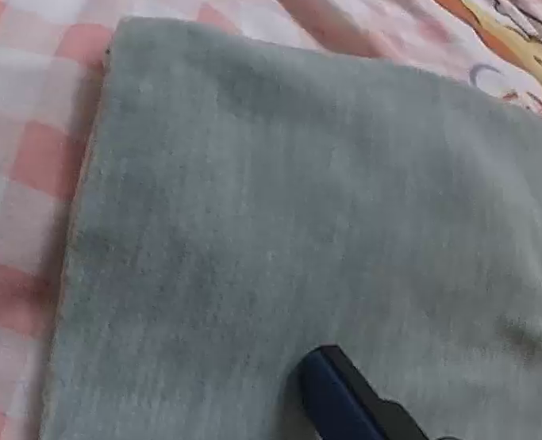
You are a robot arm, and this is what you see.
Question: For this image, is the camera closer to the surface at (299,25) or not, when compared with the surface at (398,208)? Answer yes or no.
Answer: No

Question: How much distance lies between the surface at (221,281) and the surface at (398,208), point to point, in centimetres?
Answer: 6.1

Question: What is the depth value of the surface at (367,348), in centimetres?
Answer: 12.4

